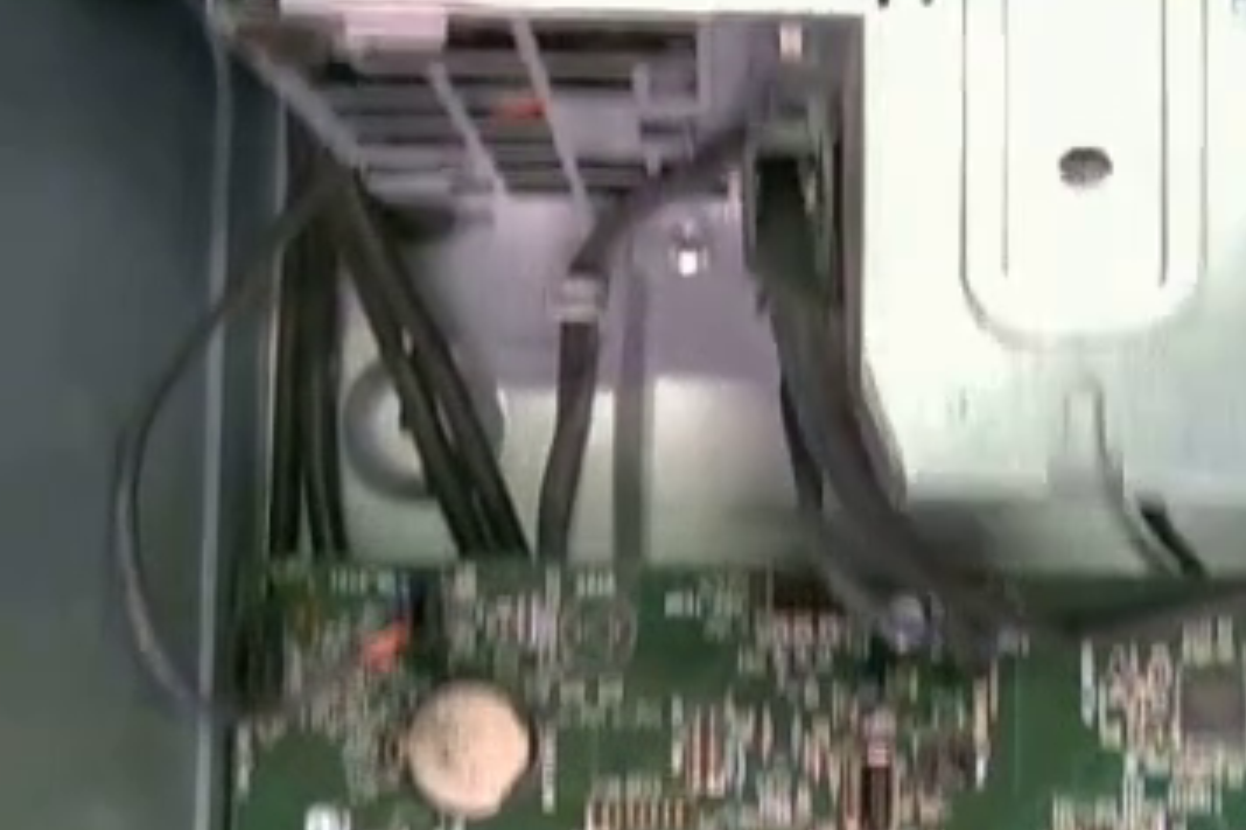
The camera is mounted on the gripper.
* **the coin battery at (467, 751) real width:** 2 centimeters
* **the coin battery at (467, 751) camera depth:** 22 centimeters
